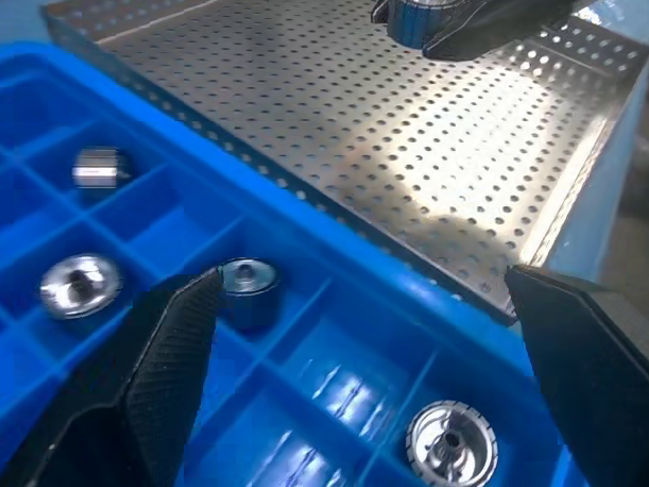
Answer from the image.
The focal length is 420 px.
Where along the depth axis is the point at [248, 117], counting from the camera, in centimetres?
~33.0 centimetres
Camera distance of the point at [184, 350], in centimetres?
~7.9 centimetres
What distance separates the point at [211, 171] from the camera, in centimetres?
~20.7 centimetres
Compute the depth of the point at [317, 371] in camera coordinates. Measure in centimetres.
~19.8 centimetres
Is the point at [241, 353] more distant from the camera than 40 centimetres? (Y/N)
N
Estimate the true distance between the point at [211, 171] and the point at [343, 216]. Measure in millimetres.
~75 millimetres
